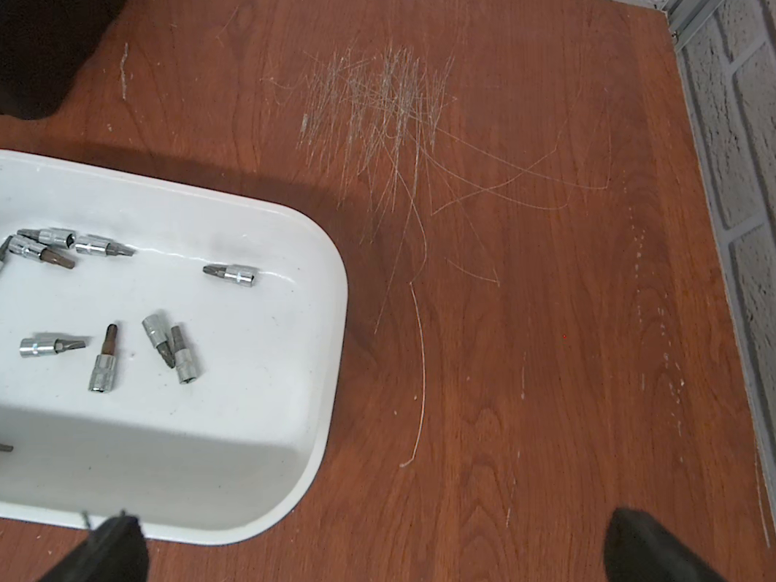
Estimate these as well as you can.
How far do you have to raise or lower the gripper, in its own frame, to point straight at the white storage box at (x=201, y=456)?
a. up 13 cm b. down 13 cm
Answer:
b. down 13 cm
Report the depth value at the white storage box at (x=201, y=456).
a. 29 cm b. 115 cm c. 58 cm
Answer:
a. 29 cm
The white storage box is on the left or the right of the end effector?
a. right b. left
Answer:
b. left
